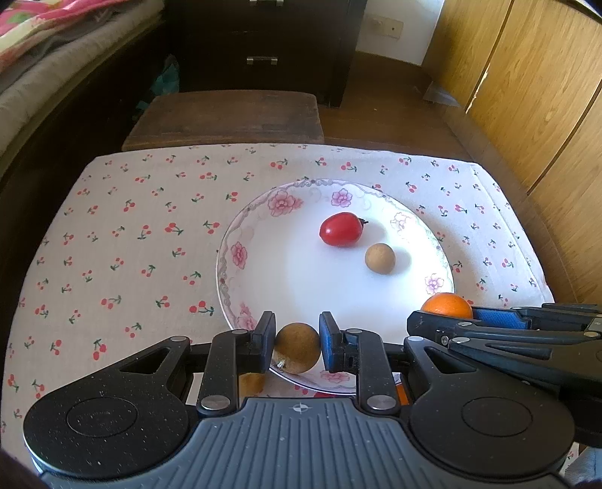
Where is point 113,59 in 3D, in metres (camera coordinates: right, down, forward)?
(-0.350, -0.367, 0.343)

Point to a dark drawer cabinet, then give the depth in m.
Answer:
[263,45], 0.641 m

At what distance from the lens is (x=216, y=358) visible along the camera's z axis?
0.271 feet

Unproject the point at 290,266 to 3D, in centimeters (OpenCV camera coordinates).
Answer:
(-0.8, 1.0, 22.8)

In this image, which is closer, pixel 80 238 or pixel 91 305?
pixel 91 305

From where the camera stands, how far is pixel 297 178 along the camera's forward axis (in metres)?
0.29

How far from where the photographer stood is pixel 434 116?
3.155 ft

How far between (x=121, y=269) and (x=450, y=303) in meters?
0.25

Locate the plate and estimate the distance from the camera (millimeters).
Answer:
(233, 245), 206 millimeters

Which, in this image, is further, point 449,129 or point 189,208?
point 449,129

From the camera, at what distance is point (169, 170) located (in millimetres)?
286

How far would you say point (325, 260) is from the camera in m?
0.23

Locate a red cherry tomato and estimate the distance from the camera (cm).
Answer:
(341, 229), 22.9 cm

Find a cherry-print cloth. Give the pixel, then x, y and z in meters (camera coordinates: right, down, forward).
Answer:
[132,245], at (-0.154, -0.009, 0.226)

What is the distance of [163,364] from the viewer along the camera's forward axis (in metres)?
0.07

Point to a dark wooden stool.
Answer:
(226,116)

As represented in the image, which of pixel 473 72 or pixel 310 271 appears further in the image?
pixel 473 72

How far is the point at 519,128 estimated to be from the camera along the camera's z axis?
56.9 centimetres

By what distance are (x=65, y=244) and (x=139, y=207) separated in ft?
0.30

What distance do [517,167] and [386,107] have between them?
53.4cm

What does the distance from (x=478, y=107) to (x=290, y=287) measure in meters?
0.96

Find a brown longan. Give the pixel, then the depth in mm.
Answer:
(297,346), 137 mm

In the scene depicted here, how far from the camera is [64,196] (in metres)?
0.28
